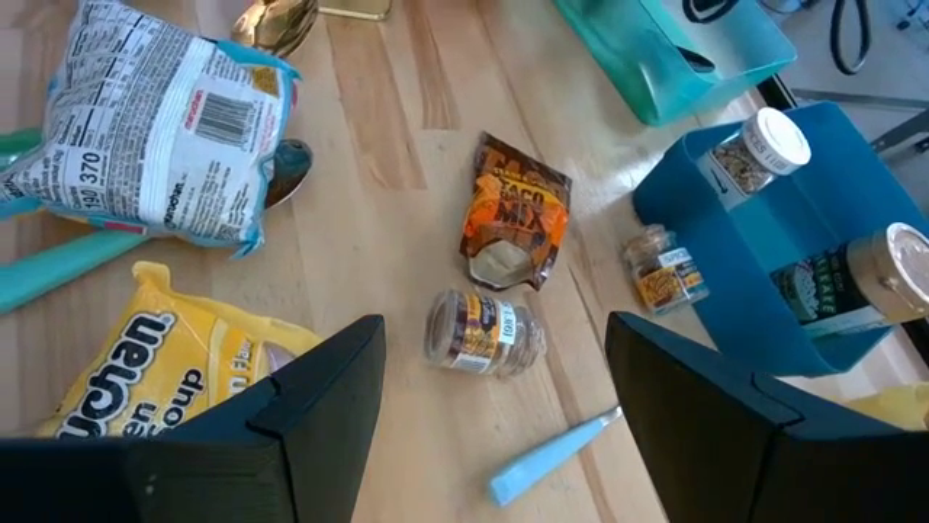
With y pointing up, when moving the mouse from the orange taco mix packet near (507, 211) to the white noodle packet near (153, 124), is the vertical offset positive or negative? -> positive
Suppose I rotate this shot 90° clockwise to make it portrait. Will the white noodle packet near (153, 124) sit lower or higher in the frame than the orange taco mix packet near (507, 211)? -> higher
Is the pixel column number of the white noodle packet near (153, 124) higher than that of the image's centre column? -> no
